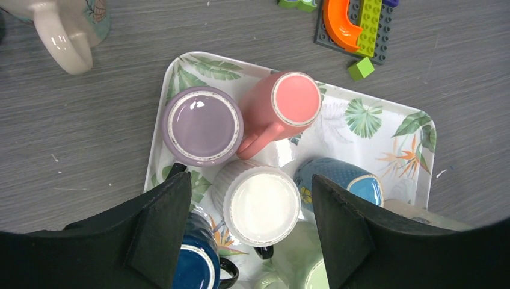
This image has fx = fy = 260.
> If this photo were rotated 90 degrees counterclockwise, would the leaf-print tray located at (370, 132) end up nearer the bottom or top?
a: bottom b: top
b
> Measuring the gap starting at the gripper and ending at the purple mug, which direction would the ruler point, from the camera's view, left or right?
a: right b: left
b
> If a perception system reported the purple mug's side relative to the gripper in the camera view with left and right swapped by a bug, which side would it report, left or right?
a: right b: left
a
